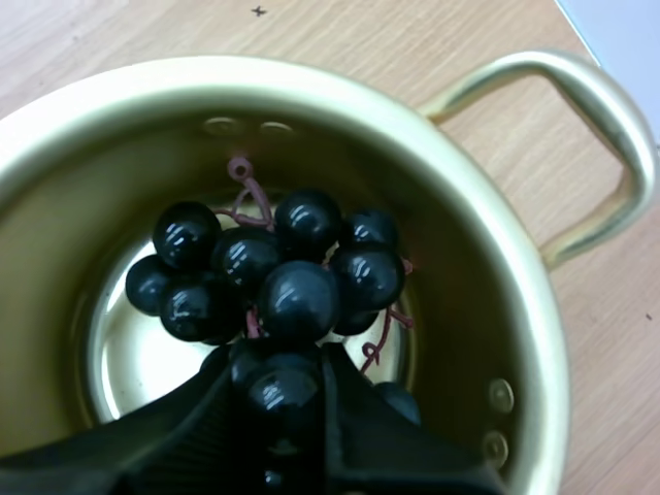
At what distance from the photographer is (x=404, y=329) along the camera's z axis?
166mm

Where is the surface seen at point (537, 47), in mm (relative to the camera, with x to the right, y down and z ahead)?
(94, -93, 181)

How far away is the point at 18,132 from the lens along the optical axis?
3.29 inches

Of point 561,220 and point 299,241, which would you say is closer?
point 299,241

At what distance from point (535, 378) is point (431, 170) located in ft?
0.188

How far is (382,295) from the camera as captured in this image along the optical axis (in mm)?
108

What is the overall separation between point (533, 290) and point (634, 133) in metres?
0.040

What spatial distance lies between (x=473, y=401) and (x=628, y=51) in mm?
183

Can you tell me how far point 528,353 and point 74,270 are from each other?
5.48 inches

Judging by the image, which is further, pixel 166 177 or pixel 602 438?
pixel 602 438

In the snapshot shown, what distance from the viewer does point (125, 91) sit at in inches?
3.46

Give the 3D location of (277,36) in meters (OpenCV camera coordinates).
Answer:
(-0.023, -0.089, 0.165)

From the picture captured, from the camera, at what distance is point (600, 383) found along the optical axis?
0.182 m

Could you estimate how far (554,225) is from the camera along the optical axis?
0.181m

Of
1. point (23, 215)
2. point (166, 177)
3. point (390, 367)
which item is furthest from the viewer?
point (390, 367)

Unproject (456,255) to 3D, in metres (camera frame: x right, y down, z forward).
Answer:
(0.035, 0.001, 0.113)

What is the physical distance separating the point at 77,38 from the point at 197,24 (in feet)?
0.150

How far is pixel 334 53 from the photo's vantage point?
0.168 meters

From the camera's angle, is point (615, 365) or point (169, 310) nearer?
point (169, 310)

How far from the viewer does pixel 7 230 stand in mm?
93

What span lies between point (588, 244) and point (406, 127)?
2.08 inches

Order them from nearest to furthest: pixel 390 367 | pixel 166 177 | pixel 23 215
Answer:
pixel 23 215
pixel 166 177
pixel 390 367

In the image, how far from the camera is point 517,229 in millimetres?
97
